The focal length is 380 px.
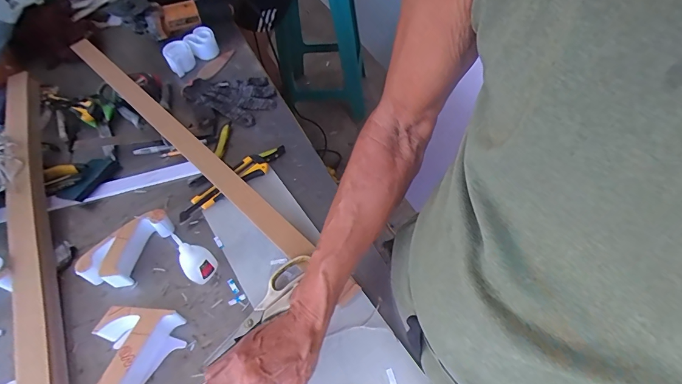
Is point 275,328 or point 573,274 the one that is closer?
point 573,274

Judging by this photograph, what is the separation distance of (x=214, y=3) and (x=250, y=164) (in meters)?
0.599

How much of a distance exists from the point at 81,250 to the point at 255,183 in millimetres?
294

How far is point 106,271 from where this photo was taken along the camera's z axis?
1.762 ft

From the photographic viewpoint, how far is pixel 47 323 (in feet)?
1.767

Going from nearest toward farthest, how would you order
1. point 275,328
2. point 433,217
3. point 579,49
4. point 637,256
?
1. point 579,49
2. point 637,256
3. point 433,217
4. point 275,328

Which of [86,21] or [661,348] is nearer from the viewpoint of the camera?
[661,348]

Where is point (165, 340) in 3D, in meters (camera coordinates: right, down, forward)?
(-0.236, 0.200, 0.515)

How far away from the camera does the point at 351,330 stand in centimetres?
50.1

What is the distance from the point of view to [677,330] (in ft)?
0.701

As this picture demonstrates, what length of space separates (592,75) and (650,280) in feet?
0.396

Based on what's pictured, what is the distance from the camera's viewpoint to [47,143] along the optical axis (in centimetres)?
74.7

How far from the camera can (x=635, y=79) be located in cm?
17.1

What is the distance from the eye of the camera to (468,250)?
0.294m

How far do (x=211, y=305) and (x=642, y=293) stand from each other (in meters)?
0.492

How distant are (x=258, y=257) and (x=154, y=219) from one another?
0.171 m

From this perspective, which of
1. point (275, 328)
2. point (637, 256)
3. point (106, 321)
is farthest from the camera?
point (106, 321)

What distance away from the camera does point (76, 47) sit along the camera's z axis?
0.815 m

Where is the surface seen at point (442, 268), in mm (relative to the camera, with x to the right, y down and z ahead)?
(85, 64, 320)

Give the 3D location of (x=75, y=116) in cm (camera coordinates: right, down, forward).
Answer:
(-53.5, -15.3, 77.1)

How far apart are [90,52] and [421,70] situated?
782mm

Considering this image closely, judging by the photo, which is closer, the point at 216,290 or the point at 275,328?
the point at 275,328

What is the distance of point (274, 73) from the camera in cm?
139.5
